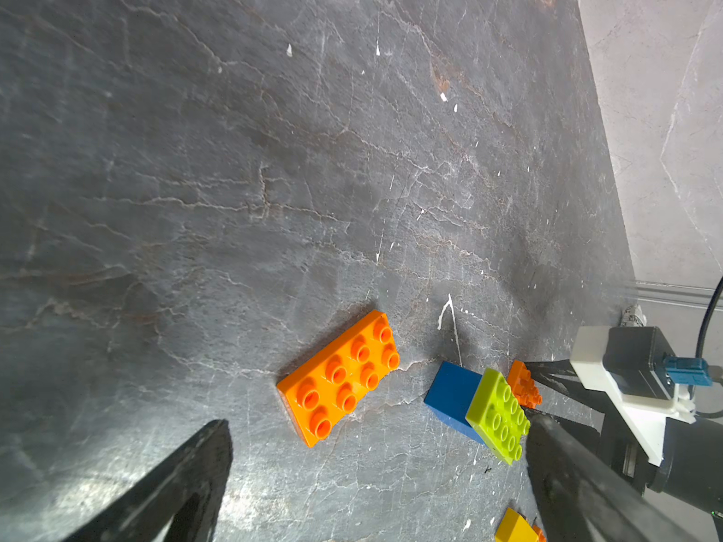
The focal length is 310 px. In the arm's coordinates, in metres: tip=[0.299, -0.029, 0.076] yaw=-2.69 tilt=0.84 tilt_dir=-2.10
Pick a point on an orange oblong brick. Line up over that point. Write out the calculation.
Orange oblong brick: pixel (338, 379)
Going straight down, the gripper lands at: (291, 383)
Error right in the image: about 0.024 m
Error up in the image: about -0.004 m
Image right, in the arm's axes = (cos(yaw), sin(yaw)) = (cos(-2.69), sin(-2.69)) = (-0.900, -0.436)
Image up, in the arm's axes = (-sin(yaw), cos(yaw)) = (0.436, -0.900)
Move = error right * image right + error up * image up = 0.024 * (-0.900, -0.436) + (-0.004) * (0.436, -0.900) = (-0.023, -0.007) m
New position = tip + move = (0.299, -0.029) + (-0.023, -0.007) = (0.276, -0.036) m
Length of the move = sqrt((-0.023)^2 + (-0.007)^2) = 0.024 m
Lined up before moving (within 0.02 m)? 0.024 >= 0.02, so no
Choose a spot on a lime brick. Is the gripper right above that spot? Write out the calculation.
Lime brick: pixel (498, 413)
Going straight down, the gripper lands at: (291, 383)
Error right in the image: about 0.111 m
Error up in the image: about -0.036 m
Image right, in the arm's axes = (cos(yaw), sin(yaw)) = (cos(-2.69), sin(-2.69)) = (-0.900, -0.436)
Image up, in the arm's axes = (-sin(yaw), cos(yaw)) = (0.436, -0.900)
Move = error right * image right + error up * image up = 0.111 * (-0.900, -0.436) + (-0.036) * (0.436, -0.900) = (-0.116, -0.016) m
New position = tip + move = (0.299, -0.029) + (-0.116, -0.016) = (0.183, -0.045) m
Length of the move = sqrt((-0.116)^2 + (-0.016)^2) = 0.117 m
Lined up (within 0.02 m)? 0.117 >= 0.02, so no
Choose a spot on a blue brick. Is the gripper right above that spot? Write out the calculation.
Blue brick: pixel (451, 395)
Going straight down, the gripper lands at: (291, 383)
Error right in the image: about 0.111 m
Error up in the image: about -0.036 m
Image right, in the arm's axes = (cos(yaw), sin(yaw)) = (cos(-2.69), sin(-2.69)) = (-0.900, -0.436)
Image up, in the arm's axes = (-sin(yaw), cos(yaw)) = (0.436, -0.900)
Move = error right * image right + error up * image up = 0.111 * (-0.900, -0.436) + (-0.036) * (0.436, -0.900) = (-0.116, -0.016) m
New position = tip + move = (0.299, -0.029) + (-0.116, -0.016) = (0.183, -0.045) m
Length of the move = sqrt((-0.116)^2 + (-0.016)^2) = 0.117 m
Lined up (within 0.02 m)? 0.117 >= 0.02, so no
